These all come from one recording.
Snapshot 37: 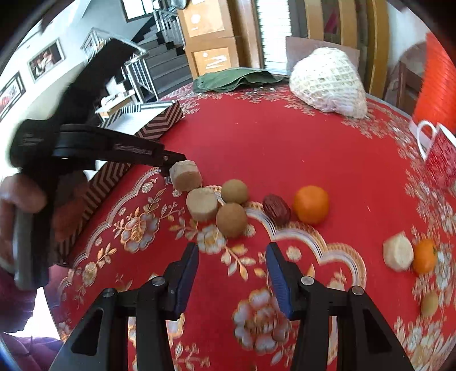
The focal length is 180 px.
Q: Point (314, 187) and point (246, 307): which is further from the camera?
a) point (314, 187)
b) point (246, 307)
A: a
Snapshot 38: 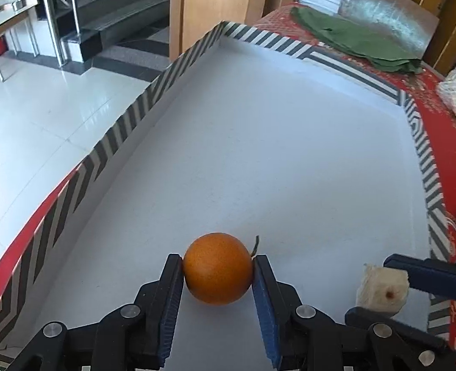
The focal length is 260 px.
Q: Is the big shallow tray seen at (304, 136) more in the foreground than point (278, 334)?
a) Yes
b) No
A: b
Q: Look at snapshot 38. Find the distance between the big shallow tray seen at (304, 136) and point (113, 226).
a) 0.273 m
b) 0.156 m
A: b
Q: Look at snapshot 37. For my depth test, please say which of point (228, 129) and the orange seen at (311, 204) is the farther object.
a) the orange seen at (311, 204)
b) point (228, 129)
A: b
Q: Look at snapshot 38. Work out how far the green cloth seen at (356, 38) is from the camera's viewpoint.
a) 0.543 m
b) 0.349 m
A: b
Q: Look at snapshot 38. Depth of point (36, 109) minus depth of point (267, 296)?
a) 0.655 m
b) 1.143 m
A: b
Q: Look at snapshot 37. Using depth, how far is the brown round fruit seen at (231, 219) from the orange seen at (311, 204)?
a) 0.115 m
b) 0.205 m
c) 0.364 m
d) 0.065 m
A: d
